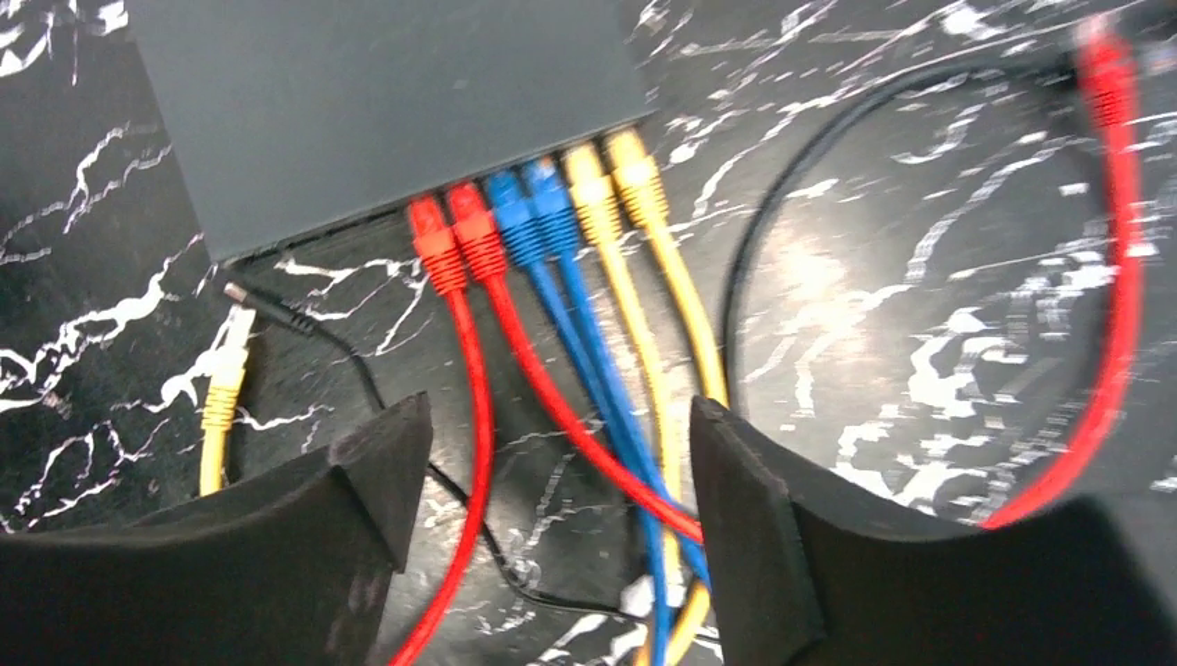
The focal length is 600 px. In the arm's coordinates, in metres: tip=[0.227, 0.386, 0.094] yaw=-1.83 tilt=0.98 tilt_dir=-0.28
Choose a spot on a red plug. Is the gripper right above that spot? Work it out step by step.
Red plug: pixel (476, 232)
Where the gripper would land: (559, 408)
Gap right in the picture ≈ -0.029 m
Gap up in the picture ≈ 0.062 m
Picture right, in the arm's axes = (cos(yaw), sin(yaw)) = (cos(-1.83), sin(-1.83)) = (-0.256, -0.967)
Picture up, in the arm's axes = (-sin(yaw), cos(yaw)) = (0.967, -0.256)
Move = gap right · picture right + gap up · picture up = -0.029 · (-0.256, -0.967) + 0.062 · (0.967, -0.256) = (0.067, 0.012) m
Goal = tip + move = (0.227, 0.386) + (0.067, 0.012) = (0.294, 0.398) m
Distance to move = √(0.067² + 0.012²) = 0.068 m
Lined up (within 0.02 m)? 0.068 ≥ 0.02, so no
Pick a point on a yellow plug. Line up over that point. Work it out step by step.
Yellow plug: pixel (226, 380)
Where the gripper would land: (559, 408)
Gap right in the picture ≈ -0.118 m
Gap up in the picture ≈ 0.010 m
Picture right, in the arm's axes = (cos(yaw), sin(yaw)) = (cos(-1.83), sin(-1.83)) = (-0.256, -0.967)
Picture up, in the arm's axes = (-sin(yaw), cos(yaw)) = (0.967, -0.256)
Move = gap right · picture right + gap up · picture up = -0.118 · (-0.256, -0.967) + 0.010 · (0.967, -0.256) = (0.040, 0.112) m
Goal = tip + move = (0.227, 0.386) + (0.040, 0.112) = (0.267, 0.498) m
Distance to move = √(0.040² + 0.112²) = 0.119 m
Lined up before moving (within 0.02 m)? 0.119 ≥ 0.02, so no
